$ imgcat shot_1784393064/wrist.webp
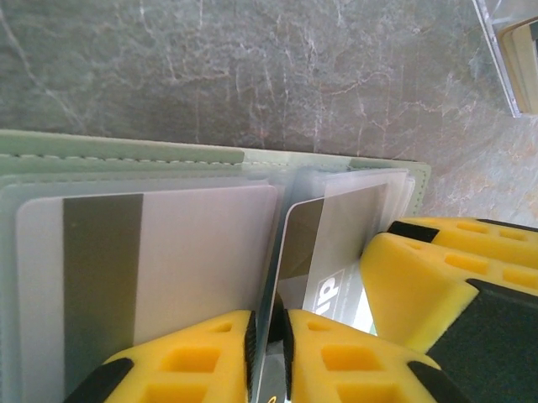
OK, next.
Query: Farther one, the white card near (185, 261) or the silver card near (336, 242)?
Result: silver card
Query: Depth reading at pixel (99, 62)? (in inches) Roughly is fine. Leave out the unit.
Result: 2
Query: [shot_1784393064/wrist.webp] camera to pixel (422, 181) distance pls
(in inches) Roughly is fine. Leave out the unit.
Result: 6
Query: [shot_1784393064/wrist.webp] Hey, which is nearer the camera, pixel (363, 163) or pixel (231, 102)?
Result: pixel (231, 102)
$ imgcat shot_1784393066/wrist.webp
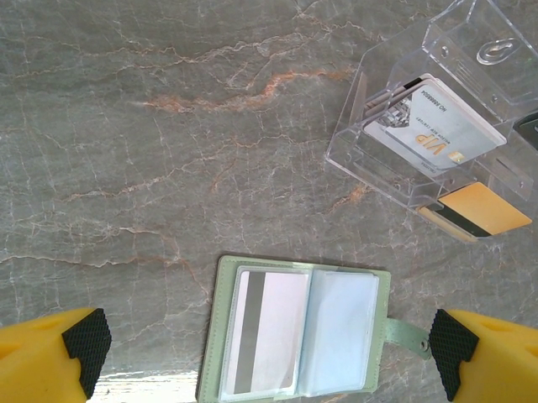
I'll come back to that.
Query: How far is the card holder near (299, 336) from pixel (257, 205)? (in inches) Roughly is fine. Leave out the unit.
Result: 4
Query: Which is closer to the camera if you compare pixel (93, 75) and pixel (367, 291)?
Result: pixel (93, 75)
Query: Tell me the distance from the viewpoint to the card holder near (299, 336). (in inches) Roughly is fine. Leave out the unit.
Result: 10
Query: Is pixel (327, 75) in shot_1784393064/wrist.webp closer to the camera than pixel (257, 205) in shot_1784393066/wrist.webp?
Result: Yes
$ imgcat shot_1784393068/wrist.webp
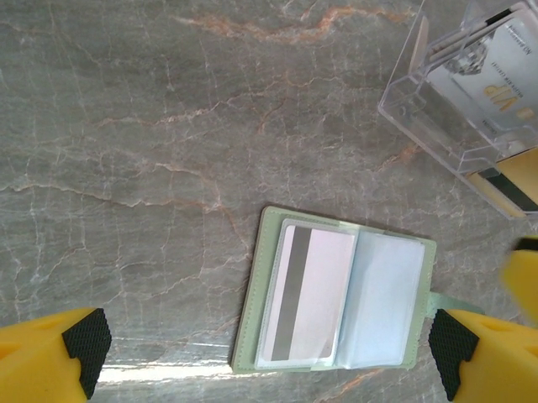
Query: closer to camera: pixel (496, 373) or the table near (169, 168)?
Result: pixel (496, 373)
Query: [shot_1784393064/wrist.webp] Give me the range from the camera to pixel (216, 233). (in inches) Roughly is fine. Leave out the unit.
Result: 3
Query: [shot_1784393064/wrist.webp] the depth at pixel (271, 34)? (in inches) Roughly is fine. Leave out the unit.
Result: 3
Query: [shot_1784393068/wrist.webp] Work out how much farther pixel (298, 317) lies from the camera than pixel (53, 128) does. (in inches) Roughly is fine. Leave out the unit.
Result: 2
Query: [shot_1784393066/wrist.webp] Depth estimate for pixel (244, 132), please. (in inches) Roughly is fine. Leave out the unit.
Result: 9
